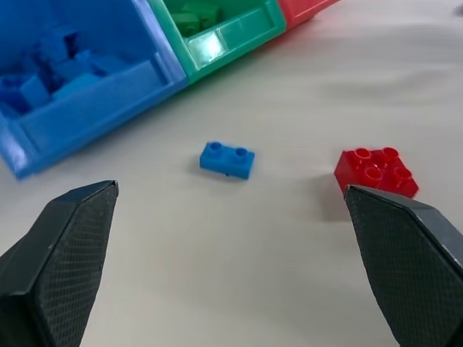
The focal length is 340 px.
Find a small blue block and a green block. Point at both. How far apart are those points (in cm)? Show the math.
Small blue block: pixel (222, 159), depth ≈ 20.8 cm
Green block: pixel (186, 21), depth ≈ 29.7 cm
Gap in the image plane ≈ 12.8 cm
Depth gap = 29.7 − 20.8 = 8.9 cm
Distance = √(gap in the image plane² + depth gap²) = √(12.8² + 8.9²) = 15.6 cm
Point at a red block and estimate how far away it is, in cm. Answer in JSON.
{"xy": [375, 168], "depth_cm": 18.7}
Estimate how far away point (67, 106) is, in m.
0.19
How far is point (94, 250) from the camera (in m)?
0.08
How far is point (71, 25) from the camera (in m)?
0.28
